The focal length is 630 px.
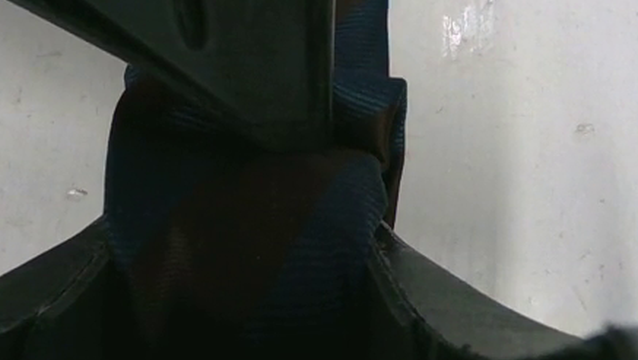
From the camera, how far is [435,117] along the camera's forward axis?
0.17 meters

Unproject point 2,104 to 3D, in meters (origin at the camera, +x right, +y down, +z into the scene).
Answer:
(-0.083, -0.020, 0.159)

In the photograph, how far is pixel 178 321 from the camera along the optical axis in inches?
4.11

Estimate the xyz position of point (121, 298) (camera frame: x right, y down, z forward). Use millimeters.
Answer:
(-33, 19, 104)

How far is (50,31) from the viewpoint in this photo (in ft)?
0.54

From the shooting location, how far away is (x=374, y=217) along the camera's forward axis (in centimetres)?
11.5

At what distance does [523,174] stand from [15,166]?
0.13 metres

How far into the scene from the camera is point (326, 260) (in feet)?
0.35

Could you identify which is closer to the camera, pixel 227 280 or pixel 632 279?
pixel 227 280

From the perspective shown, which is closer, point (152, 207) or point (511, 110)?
point (152, 207)

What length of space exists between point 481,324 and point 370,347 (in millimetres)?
27

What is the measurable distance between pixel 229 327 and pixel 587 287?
0.325 feet

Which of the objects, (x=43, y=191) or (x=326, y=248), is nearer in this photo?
(x=326, y=248)

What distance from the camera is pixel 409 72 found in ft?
0.56

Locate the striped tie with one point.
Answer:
[248, 357]

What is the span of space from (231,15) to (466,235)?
0.09m

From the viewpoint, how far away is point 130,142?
115 mm

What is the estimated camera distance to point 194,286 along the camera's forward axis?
10.4cm
